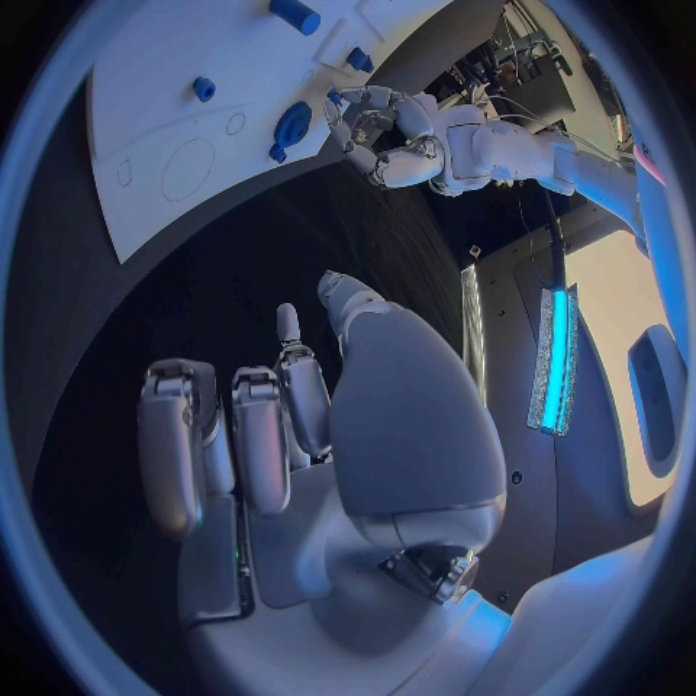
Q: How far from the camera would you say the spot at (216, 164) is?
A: 17.6 cm
